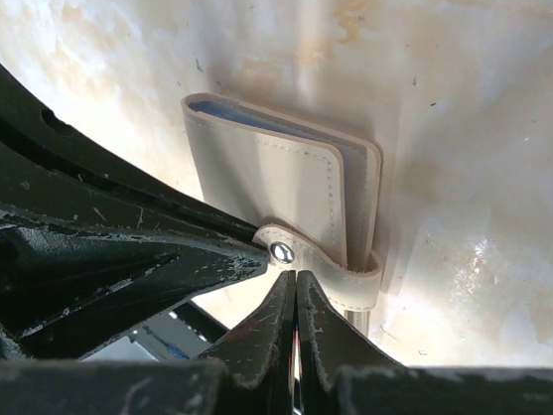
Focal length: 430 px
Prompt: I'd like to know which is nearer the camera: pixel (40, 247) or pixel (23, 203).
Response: Pixel (23, 203) is the nearer one.

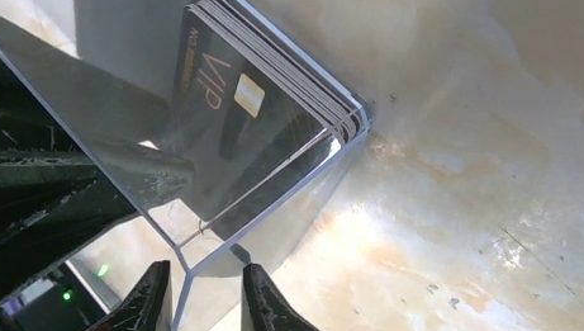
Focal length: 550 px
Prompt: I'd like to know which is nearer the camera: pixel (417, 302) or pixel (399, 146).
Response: Pixel (399, 146) is the nearer one.

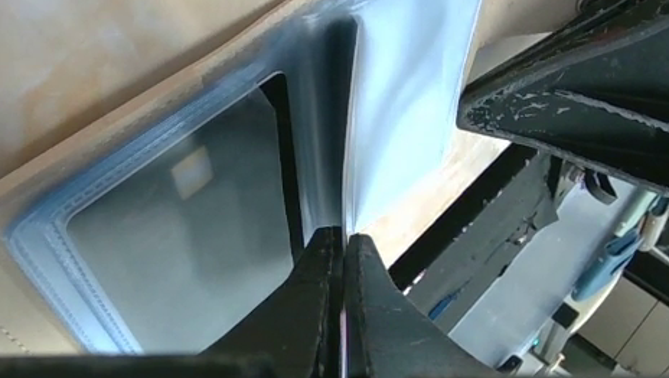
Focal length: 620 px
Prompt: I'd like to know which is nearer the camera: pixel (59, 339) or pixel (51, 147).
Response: Pixel (51, 147) is the nearer one.

